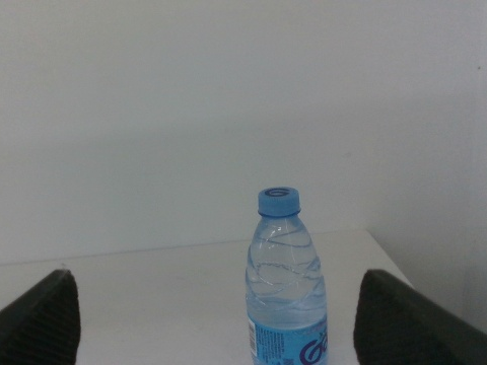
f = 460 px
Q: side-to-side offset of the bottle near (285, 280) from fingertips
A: 65mm to the right
